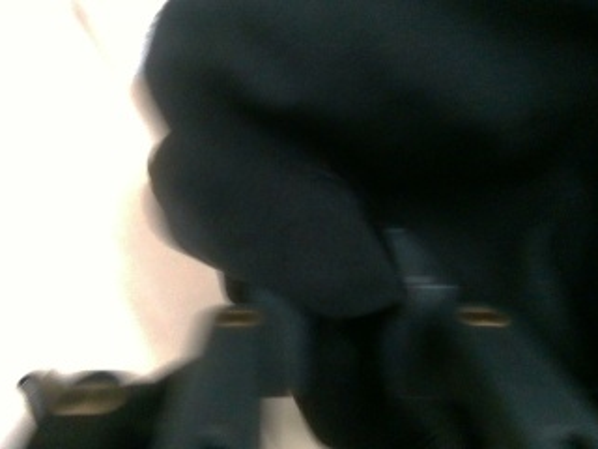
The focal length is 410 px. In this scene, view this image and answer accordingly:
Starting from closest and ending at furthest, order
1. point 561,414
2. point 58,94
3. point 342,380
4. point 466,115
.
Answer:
point 561,414
point 342,380
point 466,115
point 58,94

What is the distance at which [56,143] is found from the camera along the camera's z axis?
0.477ft

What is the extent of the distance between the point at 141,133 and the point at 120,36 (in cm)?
4.6

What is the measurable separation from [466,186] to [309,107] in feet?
0.176

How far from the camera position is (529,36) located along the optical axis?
110 mm

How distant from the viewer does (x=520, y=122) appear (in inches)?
4.26

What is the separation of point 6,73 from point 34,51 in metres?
0.014

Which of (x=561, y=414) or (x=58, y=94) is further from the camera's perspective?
(x=58, y=94)

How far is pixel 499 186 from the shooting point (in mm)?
118

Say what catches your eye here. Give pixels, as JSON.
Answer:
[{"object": "black garment", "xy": [275, 225]}]

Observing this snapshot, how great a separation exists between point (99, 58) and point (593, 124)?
0.173 metres

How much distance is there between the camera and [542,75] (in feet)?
0.365

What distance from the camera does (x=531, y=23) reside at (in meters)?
0.109

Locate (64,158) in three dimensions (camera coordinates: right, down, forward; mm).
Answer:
(-84, -24, 144)

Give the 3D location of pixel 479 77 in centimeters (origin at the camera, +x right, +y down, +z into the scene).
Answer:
(4.6, -3.7, 10.3)

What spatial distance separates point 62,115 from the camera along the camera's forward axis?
0.489ft

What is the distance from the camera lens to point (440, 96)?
0.100 metres

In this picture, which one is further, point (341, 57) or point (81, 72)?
point (81, 72)
